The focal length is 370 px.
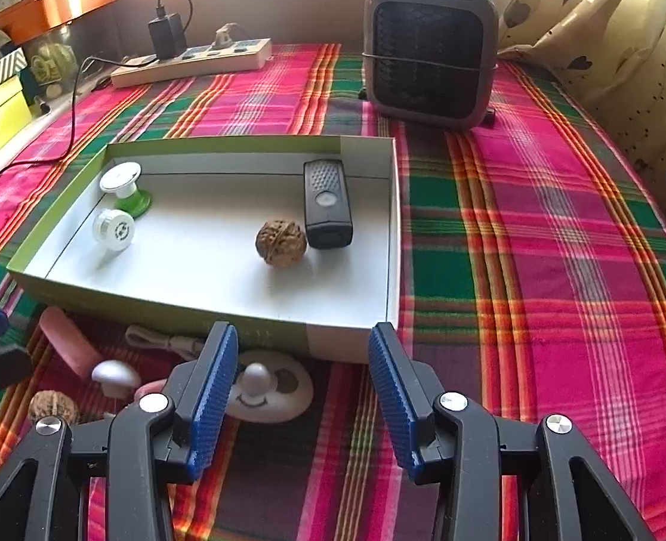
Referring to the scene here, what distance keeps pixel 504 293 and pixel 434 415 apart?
0.141 meters

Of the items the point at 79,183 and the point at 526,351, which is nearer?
the point at 526,351

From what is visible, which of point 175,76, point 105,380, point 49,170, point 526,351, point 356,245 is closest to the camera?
point 105,380

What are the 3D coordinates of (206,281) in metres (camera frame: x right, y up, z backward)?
(-0.074, -0.007, -0.207)

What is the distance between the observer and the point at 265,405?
0.142 m

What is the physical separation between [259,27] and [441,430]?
0.674 meters

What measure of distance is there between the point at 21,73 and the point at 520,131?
0.834 metres

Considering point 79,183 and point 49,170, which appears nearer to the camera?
point 79,183

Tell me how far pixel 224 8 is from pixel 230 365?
0.665 m

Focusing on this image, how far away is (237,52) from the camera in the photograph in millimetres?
418

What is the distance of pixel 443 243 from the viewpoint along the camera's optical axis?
0.222m

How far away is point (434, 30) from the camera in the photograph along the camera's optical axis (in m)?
0.242

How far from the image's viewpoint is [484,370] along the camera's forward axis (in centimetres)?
16.9

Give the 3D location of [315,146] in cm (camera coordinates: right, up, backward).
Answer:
(-1.1, 8.6, -24.4)

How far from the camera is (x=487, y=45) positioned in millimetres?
235

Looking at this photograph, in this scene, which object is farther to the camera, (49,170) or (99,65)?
(99,65)

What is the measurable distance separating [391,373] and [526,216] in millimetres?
199

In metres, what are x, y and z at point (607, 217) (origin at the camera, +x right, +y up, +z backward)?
(0.225, 0.037, -0.235)

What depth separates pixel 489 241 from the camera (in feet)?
0.728

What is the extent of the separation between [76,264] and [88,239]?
2.5 centimetres

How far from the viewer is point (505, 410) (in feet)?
0.508

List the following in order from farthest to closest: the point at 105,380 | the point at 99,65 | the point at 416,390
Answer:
the point at 99,65 → the point at 105,380 → the point at 416,390

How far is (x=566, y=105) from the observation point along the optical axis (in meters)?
0.367
